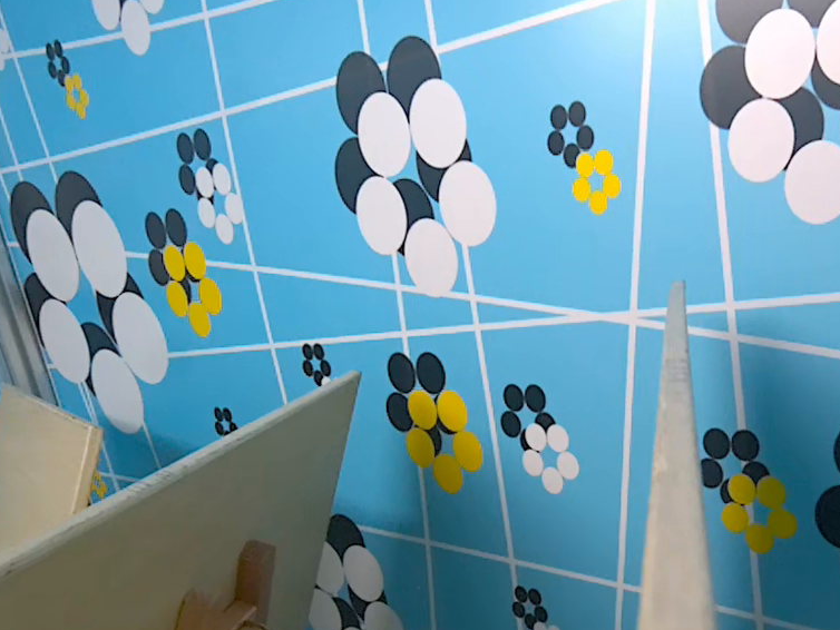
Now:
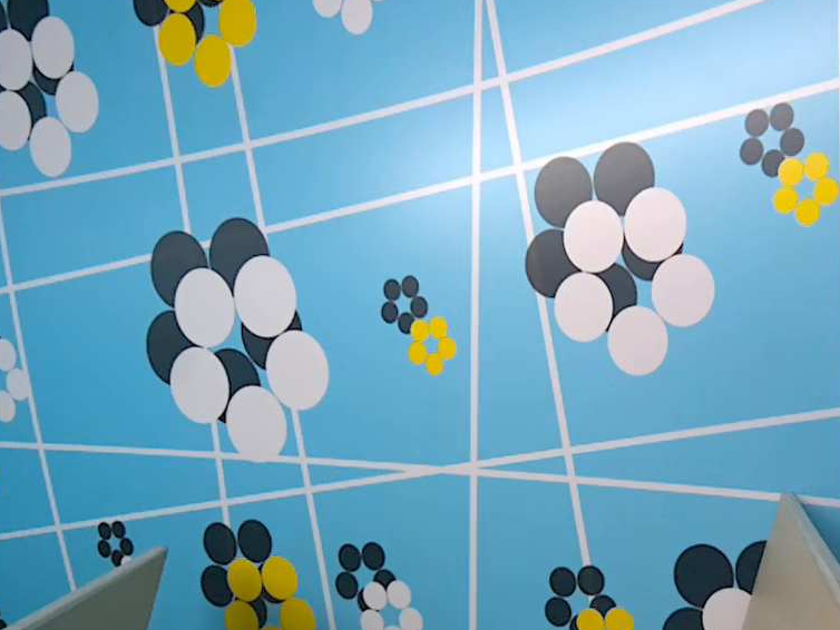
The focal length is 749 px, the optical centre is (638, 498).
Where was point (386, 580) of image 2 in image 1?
[546, 423]
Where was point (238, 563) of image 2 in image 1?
[417, 393]
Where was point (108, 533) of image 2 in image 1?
[310, 354]
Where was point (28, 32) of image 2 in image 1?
out of view
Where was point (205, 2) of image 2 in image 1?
out of view
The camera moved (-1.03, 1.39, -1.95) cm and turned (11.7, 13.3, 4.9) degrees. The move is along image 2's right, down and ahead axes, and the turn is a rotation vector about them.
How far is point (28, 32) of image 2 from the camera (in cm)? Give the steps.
Same point in image 1: out of view, so can't triangulate
Estimated depth ≈ 54.8 cm
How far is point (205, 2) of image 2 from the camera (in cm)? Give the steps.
Same point in image 1: out of view, so can't triangulate
Estimated depth ≈ 51.1 cm
